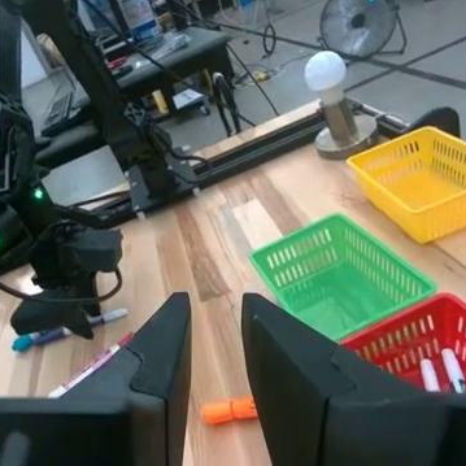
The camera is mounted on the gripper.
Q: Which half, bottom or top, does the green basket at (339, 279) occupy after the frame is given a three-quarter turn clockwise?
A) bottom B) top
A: B)
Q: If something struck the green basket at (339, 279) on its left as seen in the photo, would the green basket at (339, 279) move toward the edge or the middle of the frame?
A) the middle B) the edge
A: B)
